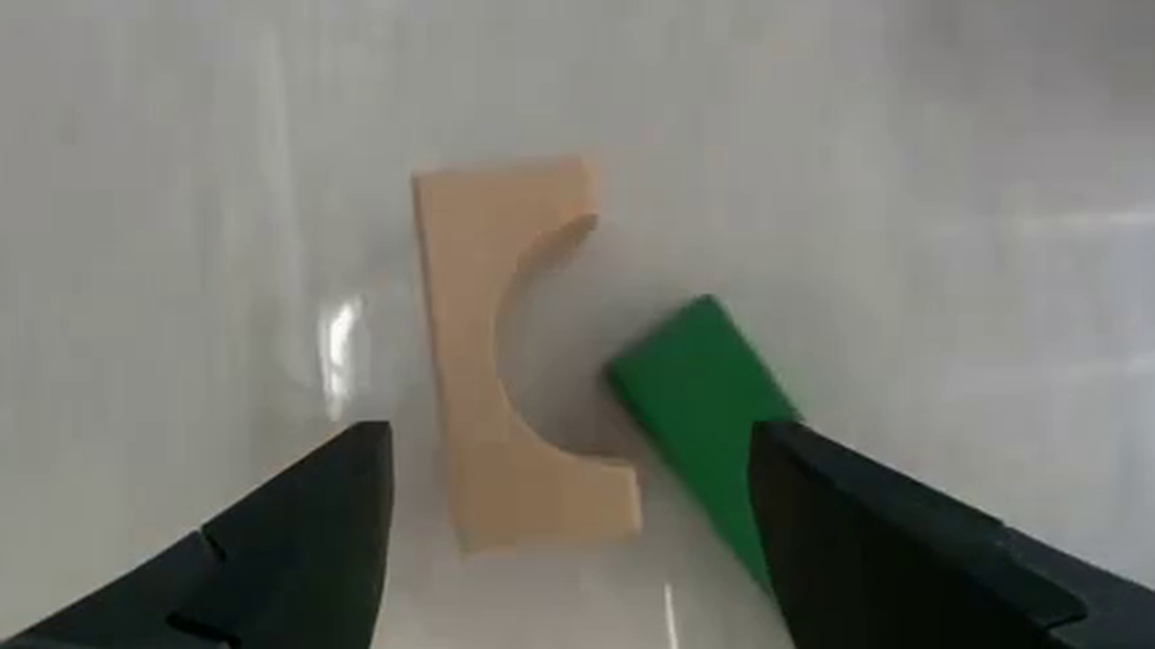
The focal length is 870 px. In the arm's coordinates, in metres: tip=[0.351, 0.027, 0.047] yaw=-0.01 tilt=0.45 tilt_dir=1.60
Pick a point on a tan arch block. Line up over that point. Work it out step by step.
Tan arch block: at (475, 356)
Where the gripper would land: (578, 453)
Error right in the picture ≈ -0.017 m
Error up in the picture ≈ 0.016 m
Picture right, in the arm's axes = (cos(yaw), sin(yaw)) = (cos(-0.01), sin(-0.01)) = (1.000, -0.010)
Picture up, in the arm's axes = (-sin(yaw), cos(yaw)) = (0.010, 1.000)
Move = error right * picture right + error up * picture up = -0.017 * (1.000, -0.010) + 0.016 * (0.010, 1.000) = (-0.017, 0.016) m
New position = tip + move = (0.351, 0.027) + (-0.017, 0.016) = (0.334, 0.043) m
Distance to move = sqrt((-0.017)^2 + 0.016^2) = 0.023 m
Lined up before the move (within 0.02 m)? 0.023 >= 0.02, so no
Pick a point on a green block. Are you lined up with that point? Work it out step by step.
Green block: at (711, 411)
Where the gripper would land: (578, 453)
Error right in the picture ≈ 0.025 m
Error up in the picture ≈ 0.006 m
Picture right, in the arm's axes = (cos(yaw), sin(yaw)) = (cos(-0.01), sin(-0.01)) = (1.000, -0.010)
Picture up, in the arm's axes = (-sin(yaw), cos(yaw)) = (0.010, 1.000)
Move = error right * picture right + error up * picture up = 0.025 * (1.000, -0.010) + 0.006 * (0.010, 1.000) = (0.025, 0.006) m
New position = tip + move = (0.351, 0.027) + (0.025, 0.006) = (0.376, 0.033) m
Distance to move = sqrt(0.025^2 + 0.006^2) = 0.026 m
Lined up (within 0.02 m)? 0.026 >= 0.02, so no
